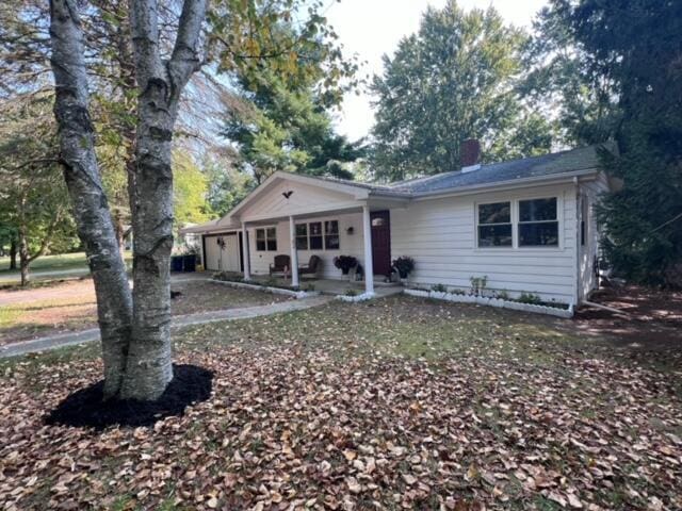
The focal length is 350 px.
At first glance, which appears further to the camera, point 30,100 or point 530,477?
point 30,100

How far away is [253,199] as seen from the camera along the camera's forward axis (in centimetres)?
1289

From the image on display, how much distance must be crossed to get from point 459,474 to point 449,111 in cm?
2671

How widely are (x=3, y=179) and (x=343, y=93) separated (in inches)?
429

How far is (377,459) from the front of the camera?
270cm

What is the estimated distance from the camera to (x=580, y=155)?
8711mm

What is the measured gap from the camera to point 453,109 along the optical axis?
83.1 ft

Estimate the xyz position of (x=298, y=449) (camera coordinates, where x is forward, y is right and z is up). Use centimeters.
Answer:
(285, -34, -158)

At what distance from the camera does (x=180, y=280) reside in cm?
1638

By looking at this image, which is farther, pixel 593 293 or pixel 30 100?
pixel 593 293

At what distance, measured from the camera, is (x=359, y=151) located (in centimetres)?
2252

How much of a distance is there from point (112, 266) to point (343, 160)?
777 inches

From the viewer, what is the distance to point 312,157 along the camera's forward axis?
69.6ft

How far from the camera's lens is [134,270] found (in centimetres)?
345

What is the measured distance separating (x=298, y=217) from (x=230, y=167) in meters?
3.47

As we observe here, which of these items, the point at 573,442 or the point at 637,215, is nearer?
the point at 573,442

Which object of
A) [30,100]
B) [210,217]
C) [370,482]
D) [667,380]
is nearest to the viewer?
[370,482]

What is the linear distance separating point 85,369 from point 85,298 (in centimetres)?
864

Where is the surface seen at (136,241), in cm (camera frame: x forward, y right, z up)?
(338, -197, 14)

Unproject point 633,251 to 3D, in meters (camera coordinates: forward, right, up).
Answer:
(5.58, 4.65, 0.06)

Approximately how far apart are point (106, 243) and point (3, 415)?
2075 mm

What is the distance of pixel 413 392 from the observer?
3.80m

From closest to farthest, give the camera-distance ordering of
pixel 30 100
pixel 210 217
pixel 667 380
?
pixel 667 380 → pixel 30 100 → pixel 210 217
